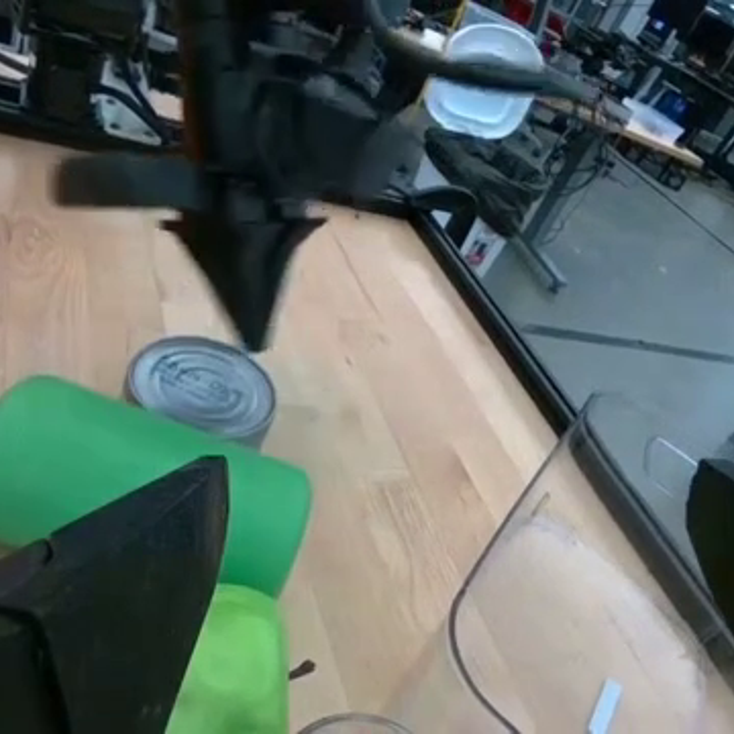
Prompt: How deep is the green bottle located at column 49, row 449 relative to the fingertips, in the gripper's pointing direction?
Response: Approximately 13.8 centimeters.

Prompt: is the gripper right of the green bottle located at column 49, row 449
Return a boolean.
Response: true

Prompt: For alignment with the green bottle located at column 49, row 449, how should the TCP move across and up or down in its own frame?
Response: Left: 14.8 centimeters; down: 6.6 centimeters.

